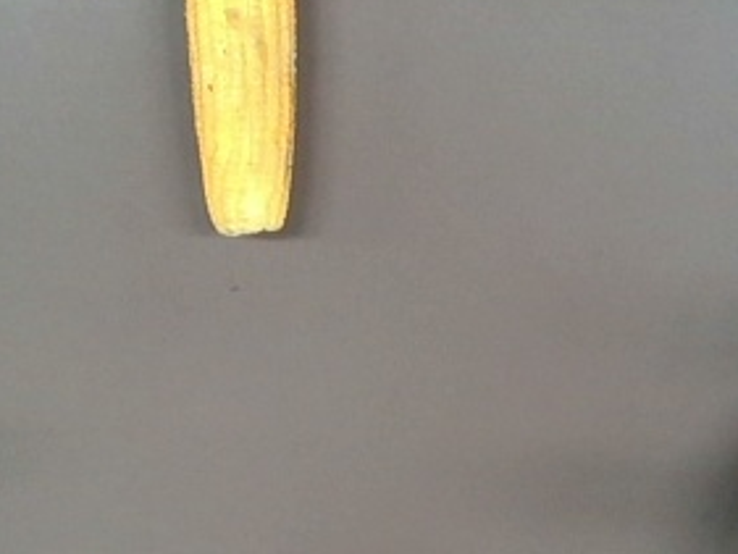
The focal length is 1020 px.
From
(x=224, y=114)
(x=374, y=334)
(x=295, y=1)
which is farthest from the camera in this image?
(x=374, y=334)

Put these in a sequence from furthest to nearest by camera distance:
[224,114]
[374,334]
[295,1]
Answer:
[374,334] → [295,1] → [224,114]

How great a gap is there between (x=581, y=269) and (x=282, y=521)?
21.5cm

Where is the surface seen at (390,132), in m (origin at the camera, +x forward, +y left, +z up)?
(0.522, -0.011, 0.073)

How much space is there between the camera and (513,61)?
1.690ft

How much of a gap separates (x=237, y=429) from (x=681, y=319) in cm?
24.6

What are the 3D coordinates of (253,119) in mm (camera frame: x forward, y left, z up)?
(476, 54, 72)

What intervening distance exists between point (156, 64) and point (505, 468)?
28.2 cm

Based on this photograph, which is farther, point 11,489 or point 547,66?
point 11,489

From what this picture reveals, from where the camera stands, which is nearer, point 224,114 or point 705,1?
point 224,114

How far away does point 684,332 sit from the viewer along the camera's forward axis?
54.2cm

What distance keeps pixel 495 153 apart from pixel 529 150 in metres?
0.017

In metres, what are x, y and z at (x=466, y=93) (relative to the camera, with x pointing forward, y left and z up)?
(0.518, -0.049, 0.092)

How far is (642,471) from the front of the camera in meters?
0.558

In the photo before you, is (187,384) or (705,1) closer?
(705,1)

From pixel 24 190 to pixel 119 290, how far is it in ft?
0.229

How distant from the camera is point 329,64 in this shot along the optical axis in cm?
51.5

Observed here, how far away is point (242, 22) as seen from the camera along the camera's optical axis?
18.36 inches

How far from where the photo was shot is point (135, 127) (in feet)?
1.706

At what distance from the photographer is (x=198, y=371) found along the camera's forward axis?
0.545m

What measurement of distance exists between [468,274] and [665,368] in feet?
0.391

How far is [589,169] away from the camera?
0.526 meters

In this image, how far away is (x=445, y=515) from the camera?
56.2 cm
